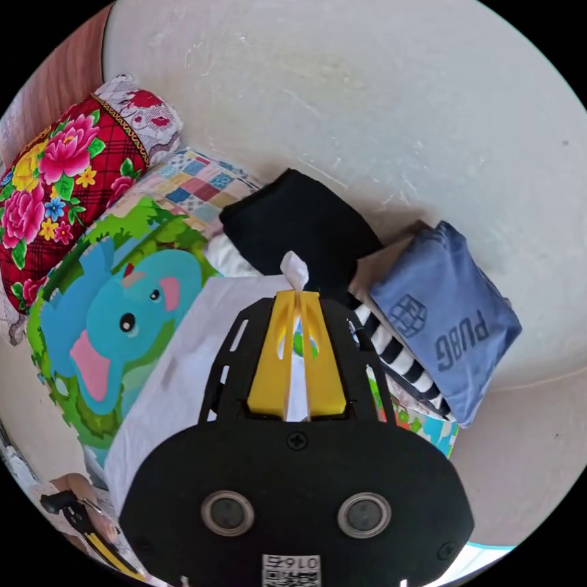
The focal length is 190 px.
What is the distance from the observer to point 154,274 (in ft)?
1.771

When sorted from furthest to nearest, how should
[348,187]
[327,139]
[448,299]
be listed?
[348,187]
[327,139]
[448,299]

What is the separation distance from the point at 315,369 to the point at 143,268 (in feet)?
2.320

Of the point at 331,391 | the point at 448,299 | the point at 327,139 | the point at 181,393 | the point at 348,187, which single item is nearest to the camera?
the point at 331,391

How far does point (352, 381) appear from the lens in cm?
6.5

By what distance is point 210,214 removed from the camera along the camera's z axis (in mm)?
681

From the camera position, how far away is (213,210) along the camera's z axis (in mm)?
693

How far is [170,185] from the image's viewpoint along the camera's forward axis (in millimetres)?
700

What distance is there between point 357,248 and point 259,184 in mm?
575

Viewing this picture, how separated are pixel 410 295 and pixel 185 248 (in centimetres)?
68.8

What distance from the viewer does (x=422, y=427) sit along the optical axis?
51.3cm

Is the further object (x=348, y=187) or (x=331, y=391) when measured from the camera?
(x=348, y=187)

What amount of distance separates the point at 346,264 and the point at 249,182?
630mm

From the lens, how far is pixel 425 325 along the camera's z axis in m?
0.359

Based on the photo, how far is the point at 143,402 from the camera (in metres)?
0.391

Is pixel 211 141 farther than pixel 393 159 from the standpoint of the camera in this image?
Yes

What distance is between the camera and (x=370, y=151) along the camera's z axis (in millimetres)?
505

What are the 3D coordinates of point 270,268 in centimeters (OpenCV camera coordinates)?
(-5.8, -6.3, 48.0)

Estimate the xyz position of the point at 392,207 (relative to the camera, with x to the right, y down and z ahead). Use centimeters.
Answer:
(37.4, -32.7, 62.7)

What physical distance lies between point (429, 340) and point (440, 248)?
22.5cm

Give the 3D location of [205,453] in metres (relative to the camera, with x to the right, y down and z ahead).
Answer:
(-0.025, 0.046, 0.040)

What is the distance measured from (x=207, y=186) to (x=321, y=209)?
57.5 centimetres

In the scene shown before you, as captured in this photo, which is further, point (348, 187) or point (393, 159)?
point (348, 187)
